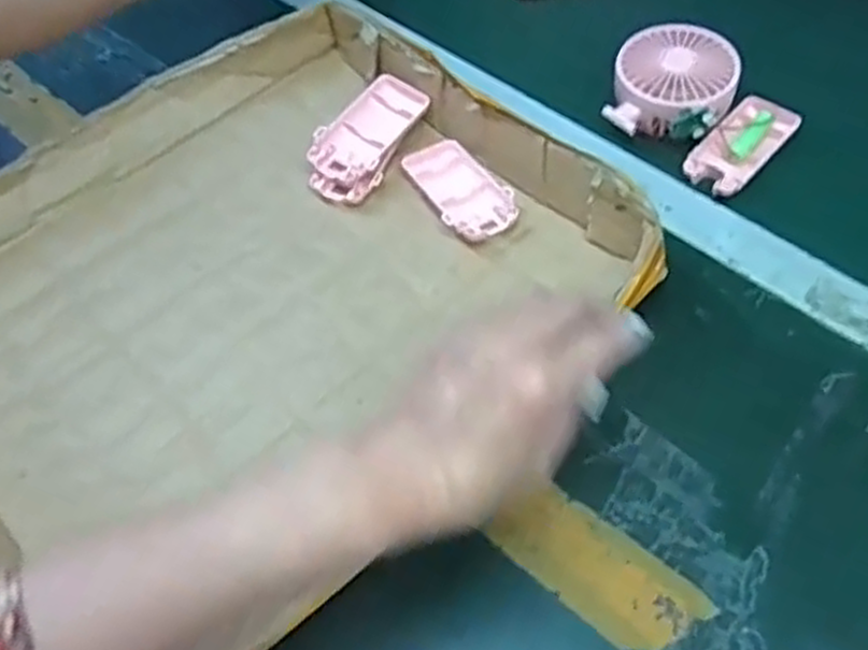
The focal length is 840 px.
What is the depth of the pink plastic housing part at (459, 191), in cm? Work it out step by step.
Edge pixels: (411, 152), (504, 232)
True span: about 8.6 cm
Span in the image = sqrt((504 - 411)^2 + (232 - 152)^2) = 123 px
Depth = focal length * true span / span in the image = 840 * 8.6 / 123 = 58.7 cm
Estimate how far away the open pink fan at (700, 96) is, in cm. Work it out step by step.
Edge pixels: (622, 44), (773, 157)
True span: about 13.7 cm
Span in the image = sqrt((773 - 622)^2 + (157 - 44)^2) = 189 px
Depth = focal length * true span / span in the image = 840 * 13.7 / 189 = 60.9 cm
